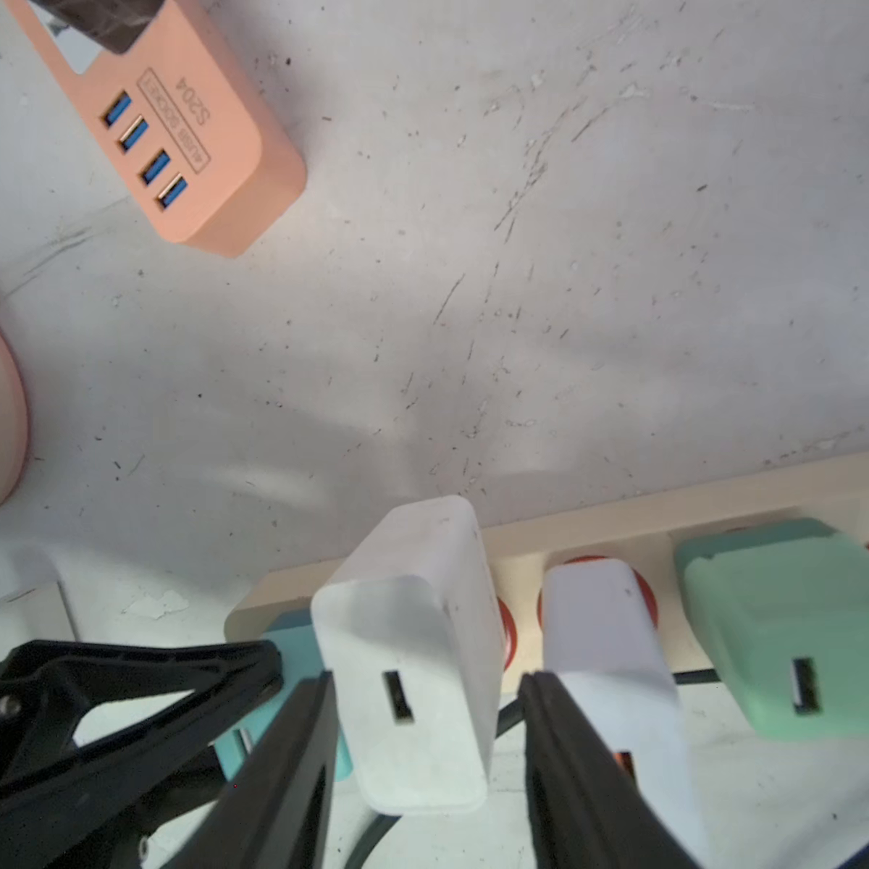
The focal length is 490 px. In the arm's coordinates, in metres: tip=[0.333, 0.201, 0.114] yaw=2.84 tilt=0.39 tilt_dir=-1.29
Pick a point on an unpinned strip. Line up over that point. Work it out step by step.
Unpinned strip: pixel (586, 526)
Going straight down, the gripper lands at: (440, 656)
Error right in the image ≈ 0.037 m
Error up in the image ≈ 0.008 m
Image right, in the arm's axes = (cos(yaw), sin(yaw)) = (cos(2.84), sin(2.84)) = (-0.955, 0.297)
Image up, in the arm's axes = (-sin(yaw), cos(yaw)) = (-0.297, -0.955)
Move = error right × image right + error up × image up = 0.037 × (-0.955, 0.297) + 0.008 × (-0.297, -0.955) = (-0.038, 0.003) m
Target = tip + move = (0.333, 0.201) + (-0.038, 0.003) = (0.295, 0.204) m
Distance to move = √((-0.038)² + 0.003²) = 0.038 m
Lined up before the move (within 0.02 m)? 0.038 ≥ 0.02, so no
